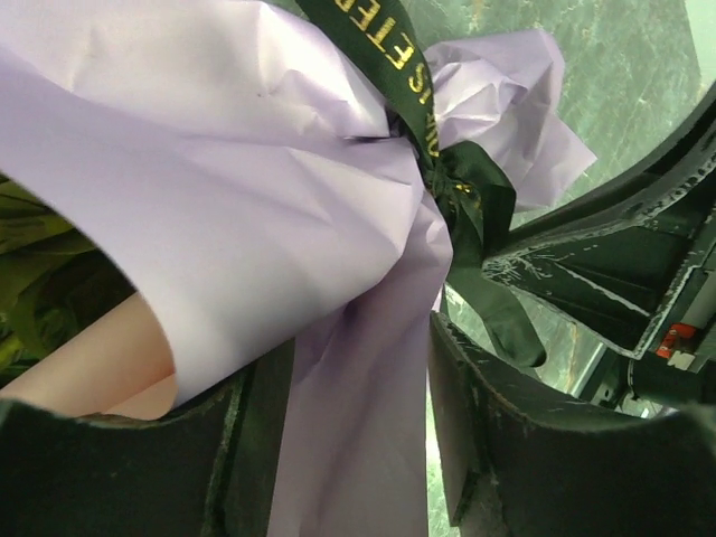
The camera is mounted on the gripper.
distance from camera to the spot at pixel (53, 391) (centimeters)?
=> Its depth is about 10.8 cm.
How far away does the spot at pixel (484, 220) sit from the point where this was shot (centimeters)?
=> That's 20.0 cm.
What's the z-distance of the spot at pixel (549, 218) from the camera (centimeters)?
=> I'd say 20.4 cm.
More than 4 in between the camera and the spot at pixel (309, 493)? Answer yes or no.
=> Yes
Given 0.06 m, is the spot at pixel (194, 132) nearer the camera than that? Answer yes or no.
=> No
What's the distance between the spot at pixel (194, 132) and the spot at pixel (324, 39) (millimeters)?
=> roughly 55 mm
